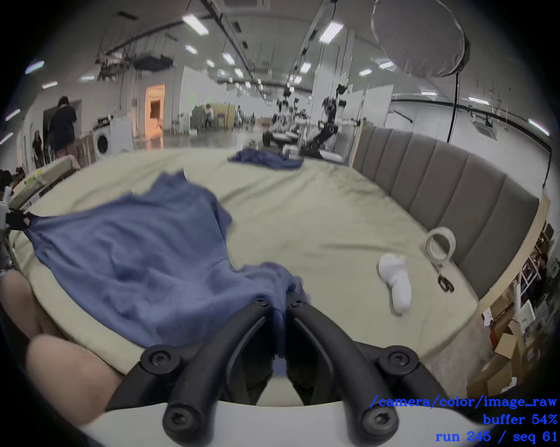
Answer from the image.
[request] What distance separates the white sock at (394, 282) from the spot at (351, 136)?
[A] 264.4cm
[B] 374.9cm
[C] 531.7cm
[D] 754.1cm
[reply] B
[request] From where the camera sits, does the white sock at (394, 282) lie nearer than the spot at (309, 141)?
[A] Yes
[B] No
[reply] A
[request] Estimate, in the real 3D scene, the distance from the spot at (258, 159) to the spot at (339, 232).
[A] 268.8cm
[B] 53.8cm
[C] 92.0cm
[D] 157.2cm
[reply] B
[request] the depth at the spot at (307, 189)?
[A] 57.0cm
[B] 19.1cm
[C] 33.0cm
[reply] A
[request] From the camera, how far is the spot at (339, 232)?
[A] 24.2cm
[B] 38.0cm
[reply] B
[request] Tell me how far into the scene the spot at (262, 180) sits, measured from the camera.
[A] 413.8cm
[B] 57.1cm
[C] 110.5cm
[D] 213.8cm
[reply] B
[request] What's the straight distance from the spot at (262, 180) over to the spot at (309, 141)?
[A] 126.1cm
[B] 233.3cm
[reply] B
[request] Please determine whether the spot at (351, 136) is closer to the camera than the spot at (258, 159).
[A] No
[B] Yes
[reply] A
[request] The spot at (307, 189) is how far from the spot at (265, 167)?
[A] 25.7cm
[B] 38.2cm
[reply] A
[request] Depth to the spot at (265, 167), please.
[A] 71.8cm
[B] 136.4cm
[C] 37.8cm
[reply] A
